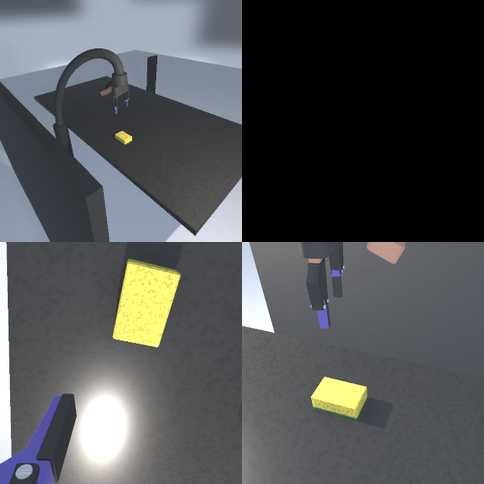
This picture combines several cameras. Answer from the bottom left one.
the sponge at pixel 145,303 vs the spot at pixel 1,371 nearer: the sponge at pixel 145,303
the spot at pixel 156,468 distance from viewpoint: 17.3 inches
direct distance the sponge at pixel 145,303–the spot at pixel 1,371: 44.0 inches
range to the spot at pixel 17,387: 13.7 inches
